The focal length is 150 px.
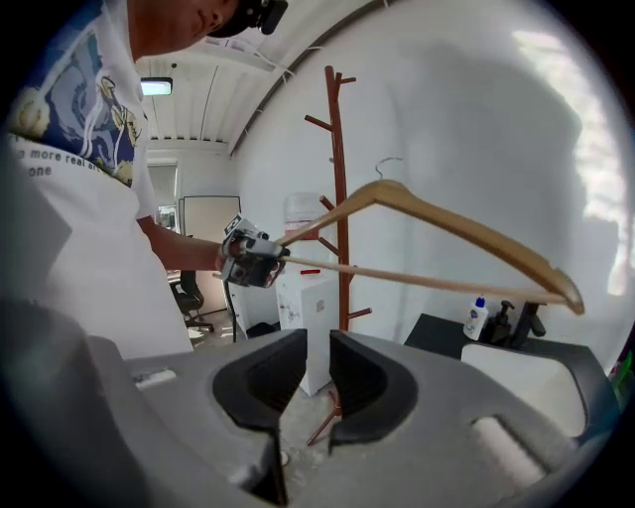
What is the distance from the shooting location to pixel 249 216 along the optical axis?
1997 millimetres

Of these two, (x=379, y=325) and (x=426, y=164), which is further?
(x=379, y=325)

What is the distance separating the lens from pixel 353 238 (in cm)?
77.2

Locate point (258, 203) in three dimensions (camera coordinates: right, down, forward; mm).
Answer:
(-721, -597, 1691)

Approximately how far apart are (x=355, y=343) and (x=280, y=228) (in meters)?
1.351

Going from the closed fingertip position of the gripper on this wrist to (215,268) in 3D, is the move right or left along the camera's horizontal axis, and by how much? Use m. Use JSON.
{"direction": "left", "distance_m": 0.257}

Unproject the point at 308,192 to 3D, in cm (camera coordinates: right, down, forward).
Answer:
(-5.5, -31.7, 75.5)

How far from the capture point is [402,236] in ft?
1.912

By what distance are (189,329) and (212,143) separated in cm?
306.3

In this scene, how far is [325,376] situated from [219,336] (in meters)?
1.285

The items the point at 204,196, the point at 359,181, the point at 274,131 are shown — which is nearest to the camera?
the point at 359,181

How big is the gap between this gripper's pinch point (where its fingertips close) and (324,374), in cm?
111.8

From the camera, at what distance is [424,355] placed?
0.057 meters

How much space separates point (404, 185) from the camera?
21.30 inches

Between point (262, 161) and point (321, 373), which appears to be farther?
point (262, 161)

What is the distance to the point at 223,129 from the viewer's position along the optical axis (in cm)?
182.7

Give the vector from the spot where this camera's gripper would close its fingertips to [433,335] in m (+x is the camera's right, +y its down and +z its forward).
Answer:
(0.395, 0.226, 0.293)

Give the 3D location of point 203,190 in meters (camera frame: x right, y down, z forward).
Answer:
(-1.988, -1.085, 2.132)

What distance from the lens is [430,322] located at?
1.539 ft

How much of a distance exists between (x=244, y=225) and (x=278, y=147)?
132.4cm

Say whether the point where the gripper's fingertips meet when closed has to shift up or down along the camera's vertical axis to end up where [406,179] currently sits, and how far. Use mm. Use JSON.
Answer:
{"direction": "up", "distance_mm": 358}

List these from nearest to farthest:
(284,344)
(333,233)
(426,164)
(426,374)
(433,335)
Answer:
1. (426,374)
2. (284,344)
3. (433,335)
4. (426,164)
5. (333,233)

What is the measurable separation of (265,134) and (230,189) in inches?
56.30

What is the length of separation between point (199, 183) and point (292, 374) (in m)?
3.146

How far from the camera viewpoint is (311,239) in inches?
30.05

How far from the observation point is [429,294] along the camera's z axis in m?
0.520

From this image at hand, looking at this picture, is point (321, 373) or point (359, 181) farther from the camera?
point (321, 373)
